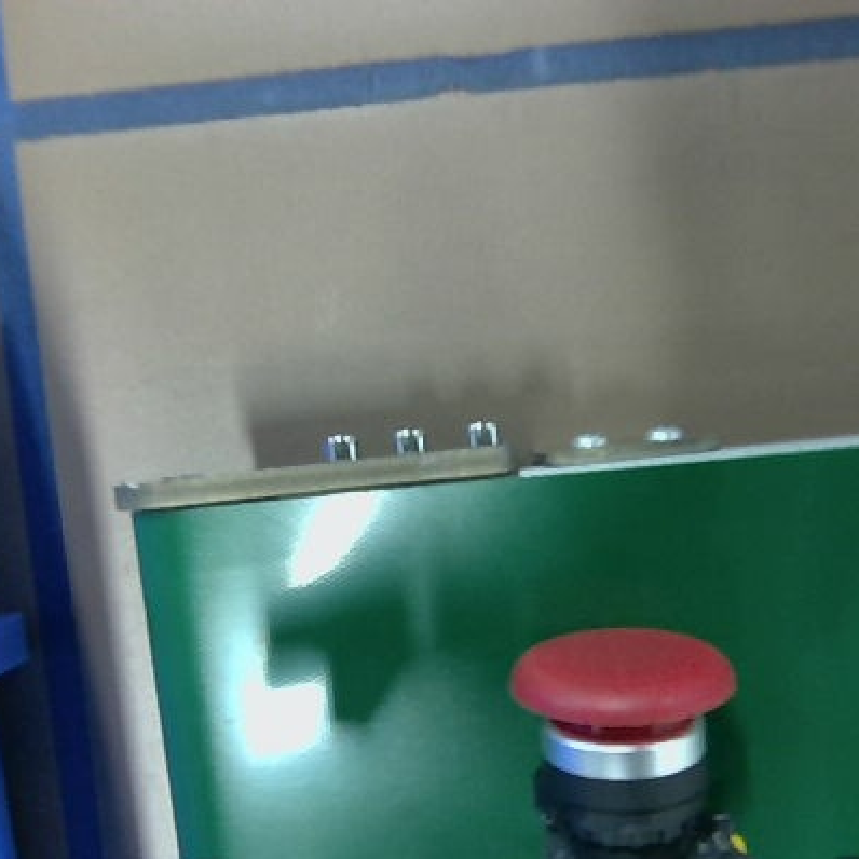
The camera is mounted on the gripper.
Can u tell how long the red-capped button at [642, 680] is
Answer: 43 mm
